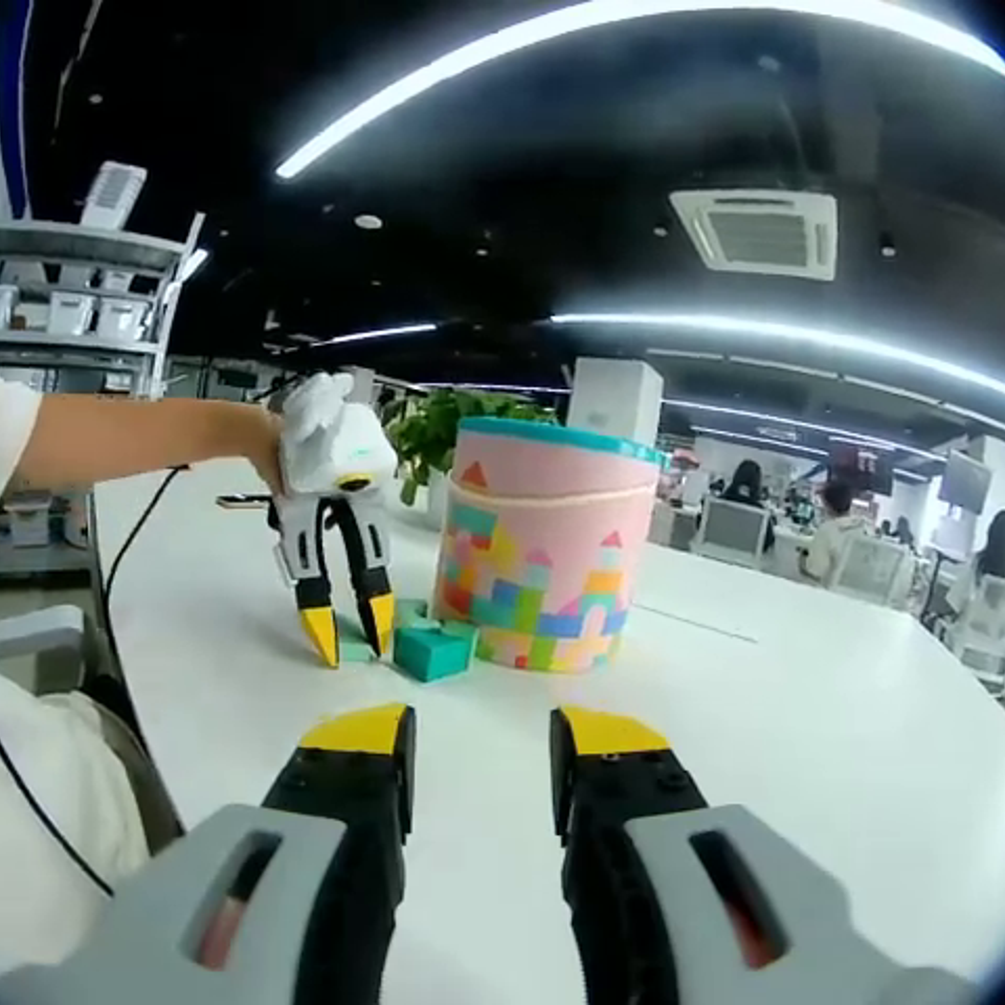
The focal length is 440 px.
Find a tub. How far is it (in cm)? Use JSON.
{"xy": [549, 545], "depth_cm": 34.0}
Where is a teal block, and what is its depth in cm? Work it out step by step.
Location: (434, 650)
Edge pixels: (394, 655), (472, 655)
Size in pixels = 472 - 394 = 78 px
True size: about 6.1 cm
Depth = focal length * true size / size in pixels = 440 * 6.1 / 78 = 34.4 cm
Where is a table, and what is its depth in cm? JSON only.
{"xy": [809, 712], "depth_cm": 28.1}
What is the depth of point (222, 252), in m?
3.433
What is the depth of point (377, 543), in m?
0.339
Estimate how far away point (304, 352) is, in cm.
533.5
